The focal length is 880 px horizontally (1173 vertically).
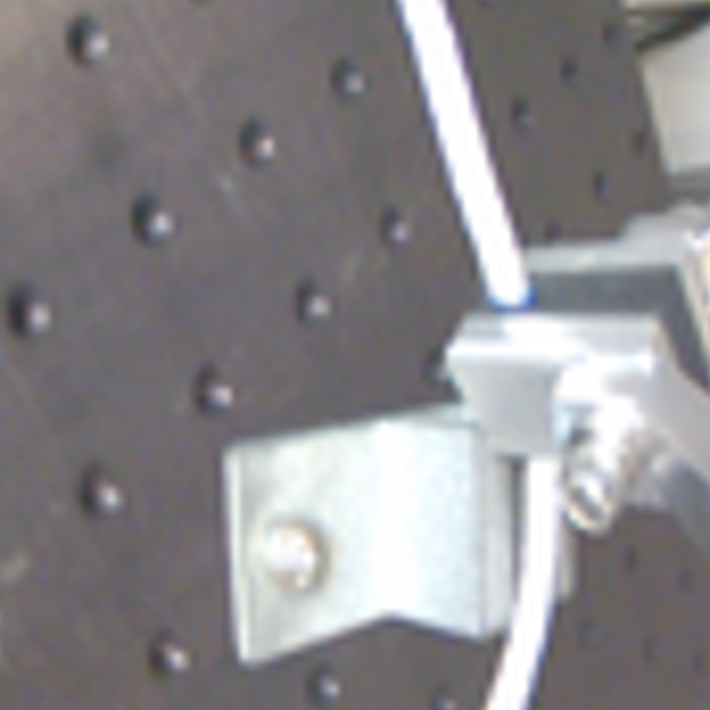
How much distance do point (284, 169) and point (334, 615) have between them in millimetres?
62

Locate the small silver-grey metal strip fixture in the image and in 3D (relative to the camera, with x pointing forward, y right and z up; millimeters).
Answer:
(408, 524), at (163, 10, -24)

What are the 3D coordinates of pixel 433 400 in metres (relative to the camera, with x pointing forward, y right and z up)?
(0.180, 0.016, -0.007)

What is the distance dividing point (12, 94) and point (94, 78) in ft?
0.047

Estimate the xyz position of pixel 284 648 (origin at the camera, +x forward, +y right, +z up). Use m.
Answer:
(0.152, -0.012, -0.039)

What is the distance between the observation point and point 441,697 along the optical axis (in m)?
0.186

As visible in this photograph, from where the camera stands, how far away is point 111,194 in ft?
0.441

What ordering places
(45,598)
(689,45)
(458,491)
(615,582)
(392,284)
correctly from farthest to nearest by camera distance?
(689,45) > (615,582) > (392,284) > (458,491) > (45,598)

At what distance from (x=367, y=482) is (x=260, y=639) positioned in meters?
0.031

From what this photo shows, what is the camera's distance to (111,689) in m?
0.134

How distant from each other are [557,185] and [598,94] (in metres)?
0.028

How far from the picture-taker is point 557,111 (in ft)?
0.692

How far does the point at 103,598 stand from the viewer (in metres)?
0.133

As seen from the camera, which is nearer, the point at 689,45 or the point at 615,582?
the point at 615,582

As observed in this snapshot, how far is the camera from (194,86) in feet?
0.474

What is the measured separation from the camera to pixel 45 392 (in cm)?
12.7

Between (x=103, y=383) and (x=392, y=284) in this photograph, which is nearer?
(x=103, y=383)

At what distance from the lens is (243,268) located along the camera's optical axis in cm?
15.1
